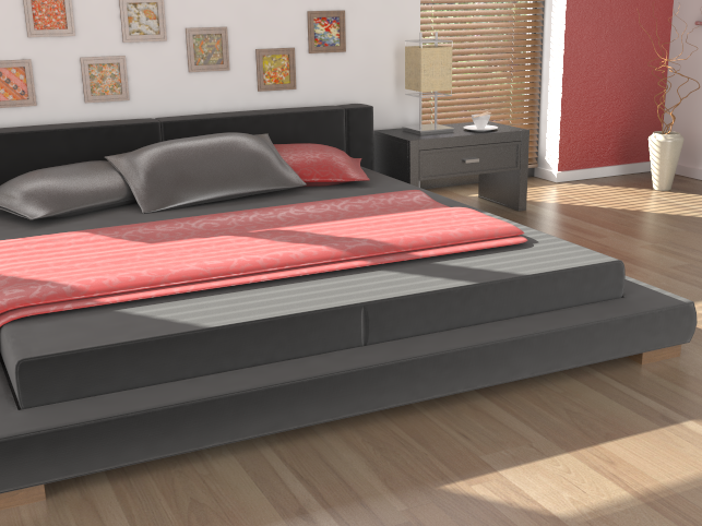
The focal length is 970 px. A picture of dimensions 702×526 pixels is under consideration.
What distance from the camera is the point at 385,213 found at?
3.62 metres

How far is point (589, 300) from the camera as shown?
119 inches

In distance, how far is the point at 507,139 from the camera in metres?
4.97

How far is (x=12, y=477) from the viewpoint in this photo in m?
2.22

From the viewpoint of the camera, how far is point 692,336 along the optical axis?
3.25 meters

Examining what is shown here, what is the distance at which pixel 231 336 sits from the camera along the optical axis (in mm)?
2536

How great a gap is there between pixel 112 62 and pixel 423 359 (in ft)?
8.32

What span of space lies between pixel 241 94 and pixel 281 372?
2.54 meters

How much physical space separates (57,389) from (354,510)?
787mm

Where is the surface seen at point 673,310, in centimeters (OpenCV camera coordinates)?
(100, 15, 299)

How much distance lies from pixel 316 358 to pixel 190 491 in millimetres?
515

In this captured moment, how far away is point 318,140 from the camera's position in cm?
481

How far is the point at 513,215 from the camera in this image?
16.5ft

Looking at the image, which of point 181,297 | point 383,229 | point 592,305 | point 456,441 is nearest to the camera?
point 456,441

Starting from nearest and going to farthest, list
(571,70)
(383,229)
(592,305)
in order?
(592,305) < (383,229) < (571,70)

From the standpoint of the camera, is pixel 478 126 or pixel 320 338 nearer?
pixel 320 338

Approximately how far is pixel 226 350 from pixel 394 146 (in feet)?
8.36

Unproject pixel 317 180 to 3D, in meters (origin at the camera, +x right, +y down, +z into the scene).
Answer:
(-0.15, -0.35, 4.21)

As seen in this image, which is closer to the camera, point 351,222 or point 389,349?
point 389,349

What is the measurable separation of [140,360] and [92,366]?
0.39 ft

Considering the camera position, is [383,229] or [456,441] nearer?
[456,441]

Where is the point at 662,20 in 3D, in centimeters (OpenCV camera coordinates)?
(188, -146, 588)

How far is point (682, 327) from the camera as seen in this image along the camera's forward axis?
9.89 ft
